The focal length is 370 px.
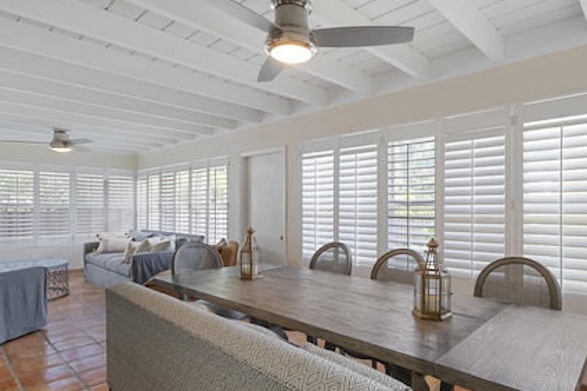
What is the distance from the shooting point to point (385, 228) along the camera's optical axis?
3400 millimetres

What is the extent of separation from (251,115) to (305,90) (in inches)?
49.3

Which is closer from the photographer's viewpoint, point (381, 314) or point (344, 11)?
point (381, 314)

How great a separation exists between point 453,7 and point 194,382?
7.36 feet

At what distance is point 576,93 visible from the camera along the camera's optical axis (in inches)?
89.1

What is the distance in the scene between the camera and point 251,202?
5.22 metres

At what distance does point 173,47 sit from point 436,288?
245cm

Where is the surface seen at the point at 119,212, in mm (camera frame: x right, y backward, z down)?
(-3478, -8036, 359)

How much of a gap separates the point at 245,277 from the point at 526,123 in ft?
7.32

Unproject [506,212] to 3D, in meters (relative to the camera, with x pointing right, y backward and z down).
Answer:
(1.56, -2.56, 0.12)

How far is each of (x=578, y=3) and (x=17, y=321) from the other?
16.5 feet

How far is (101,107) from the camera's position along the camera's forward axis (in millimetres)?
4407

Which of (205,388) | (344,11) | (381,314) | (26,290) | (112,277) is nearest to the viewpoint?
(205,388)

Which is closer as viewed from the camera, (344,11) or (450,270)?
(344,11)

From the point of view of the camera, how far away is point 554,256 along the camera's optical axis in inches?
90.6

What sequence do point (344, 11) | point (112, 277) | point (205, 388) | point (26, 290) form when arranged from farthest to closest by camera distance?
point (112, 277), point (26, 290), point (344, 11), point (205, 388)

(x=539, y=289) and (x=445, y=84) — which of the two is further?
(x=445, y=84)

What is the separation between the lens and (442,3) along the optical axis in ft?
6.49

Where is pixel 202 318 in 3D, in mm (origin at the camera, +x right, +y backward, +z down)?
(-308, -1331, 434)

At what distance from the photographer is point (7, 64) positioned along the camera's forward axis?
3176 mm

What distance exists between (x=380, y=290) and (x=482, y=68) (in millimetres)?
1930

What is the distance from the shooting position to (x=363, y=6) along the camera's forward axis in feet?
7.59

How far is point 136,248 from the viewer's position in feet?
18.3
